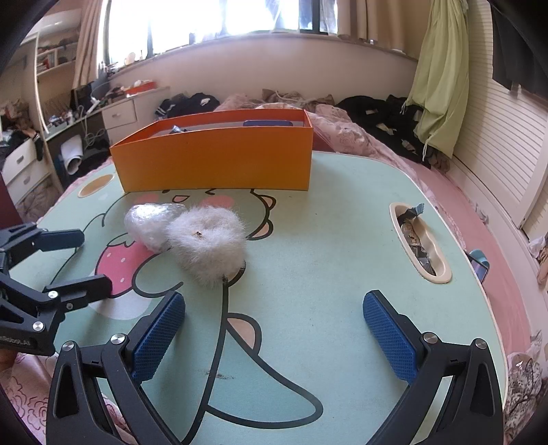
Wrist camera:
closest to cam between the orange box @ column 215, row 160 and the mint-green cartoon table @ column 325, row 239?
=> mint-green cartoon table
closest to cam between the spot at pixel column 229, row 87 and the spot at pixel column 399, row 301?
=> spot at pixel column 399, row 301
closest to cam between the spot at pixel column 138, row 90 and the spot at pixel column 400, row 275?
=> spot at pixel column 400, row 275
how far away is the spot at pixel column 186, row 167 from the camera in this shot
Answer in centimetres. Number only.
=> 21.6
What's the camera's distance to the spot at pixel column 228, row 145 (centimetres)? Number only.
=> 19.6
